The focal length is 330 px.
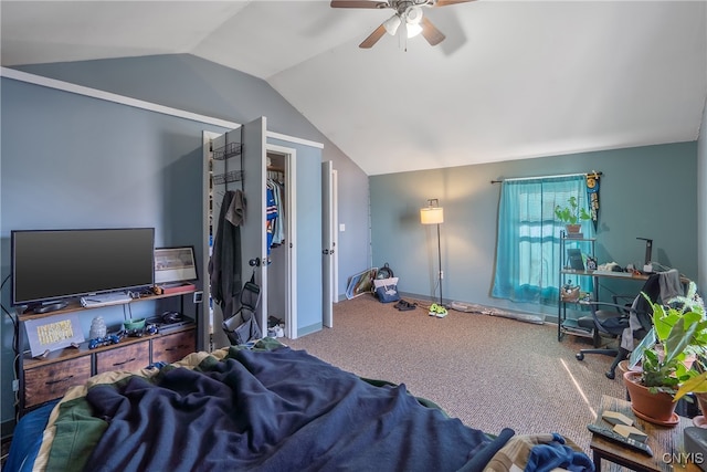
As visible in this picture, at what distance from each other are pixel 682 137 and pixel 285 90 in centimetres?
434

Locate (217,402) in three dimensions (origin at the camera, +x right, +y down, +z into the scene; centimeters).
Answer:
(-53, 65, 127)

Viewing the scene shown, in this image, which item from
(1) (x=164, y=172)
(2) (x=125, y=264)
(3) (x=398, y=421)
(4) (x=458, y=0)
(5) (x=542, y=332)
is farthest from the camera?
(5) (x=542, y=332)

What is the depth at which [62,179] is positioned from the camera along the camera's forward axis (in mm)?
2379

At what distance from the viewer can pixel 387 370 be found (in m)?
2.90

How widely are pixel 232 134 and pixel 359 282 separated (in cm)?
341

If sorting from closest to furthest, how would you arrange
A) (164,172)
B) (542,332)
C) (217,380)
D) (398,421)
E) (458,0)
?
(398,421), (217,380), (458,0), (164,172), (542,332)

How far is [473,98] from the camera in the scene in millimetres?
3473

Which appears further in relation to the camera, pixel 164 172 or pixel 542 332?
pixel 542 332

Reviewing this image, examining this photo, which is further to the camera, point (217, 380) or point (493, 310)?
point (493, 310)

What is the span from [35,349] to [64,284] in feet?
1.37

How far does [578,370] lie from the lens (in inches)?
114

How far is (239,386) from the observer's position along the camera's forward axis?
4.32 feet

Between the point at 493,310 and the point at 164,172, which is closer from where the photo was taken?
the point at 164,172

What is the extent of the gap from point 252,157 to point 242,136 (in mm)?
276

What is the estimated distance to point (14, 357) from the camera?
2170mm

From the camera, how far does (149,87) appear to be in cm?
303

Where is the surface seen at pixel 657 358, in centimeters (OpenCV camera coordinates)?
(116, 47, 124)

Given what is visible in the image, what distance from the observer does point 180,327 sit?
2588mm

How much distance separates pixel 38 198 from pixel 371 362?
2.90 meters

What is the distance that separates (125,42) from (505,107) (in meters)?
3.50

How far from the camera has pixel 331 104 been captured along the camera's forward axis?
4.22 m

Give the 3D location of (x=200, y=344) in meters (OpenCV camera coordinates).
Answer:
(-1.43, 1.01, 3.04)
